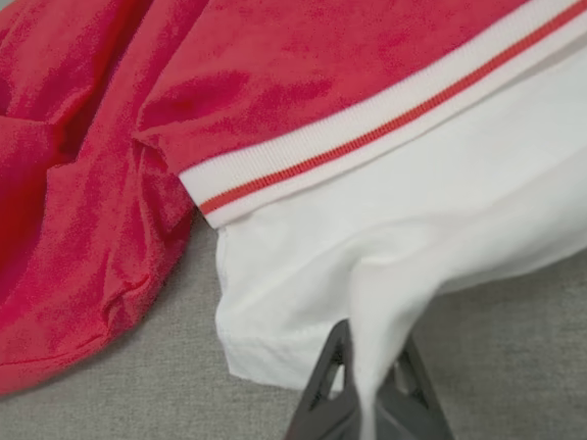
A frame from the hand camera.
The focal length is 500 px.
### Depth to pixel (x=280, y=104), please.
The depth is 15.2 centimeters.

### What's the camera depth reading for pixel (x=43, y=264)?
Roughly 22.6 centimeters from the viewpoint.

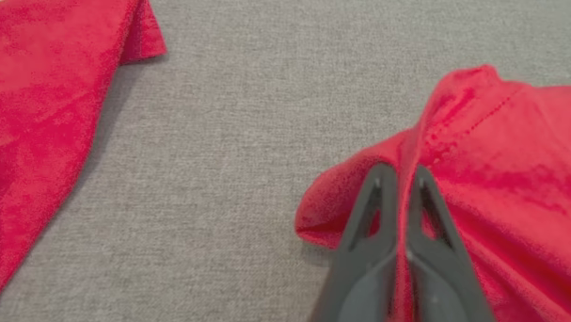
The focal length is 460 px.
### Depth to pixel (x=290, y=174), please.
The depth is 19.9 centimeters.

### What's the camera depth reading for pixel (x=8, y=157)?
Roughly 19.7 centimeters from the viewpoint.

